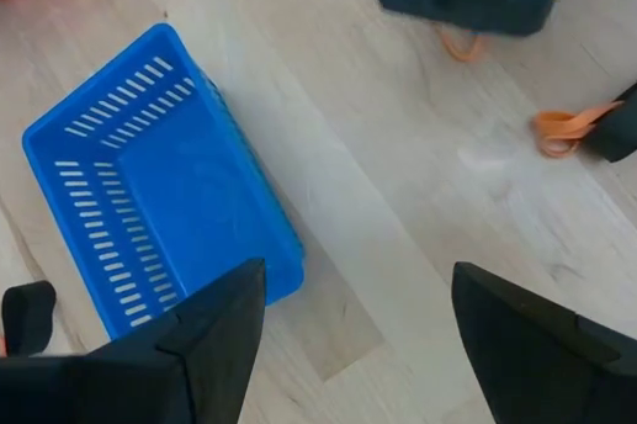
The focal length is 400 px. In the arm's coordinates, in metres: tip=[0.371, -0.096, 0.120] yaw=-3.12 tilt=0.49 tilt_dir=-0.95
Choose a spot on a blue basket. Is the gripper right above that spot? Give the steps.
Blue basket: pixel (152, 185)
Going straight down, the gripper lands at: (407, 248)
Error right in the picture: about -0.167 m
Error up in the picture: about 0.040 m
Picture right, in the arm's axes = (cos(yaw), sin(yaw)) = (cos(-3.12), sin(-3.12)) = (-1.000, -0.022)
Picture up, in the arm's axes = (-sin(yaw), cos(yaw)) = (0.022, -1.000)
Move = error right * picture right + error up * picture up = -0.167 * (-1.000, -0.022) + 0.040 * (0.022, -1.000) = (0.168, -0.036) m
Target = tip + move = (0.371, -0.096) + (0.168, -0.036) = (0.539, -0.132) m
Distance to move = sqrt(0.168^2 + (-0.036)^2) = 0.172 m
Lined up (within 0.02 m)? 0.172 >= 0.02, so no
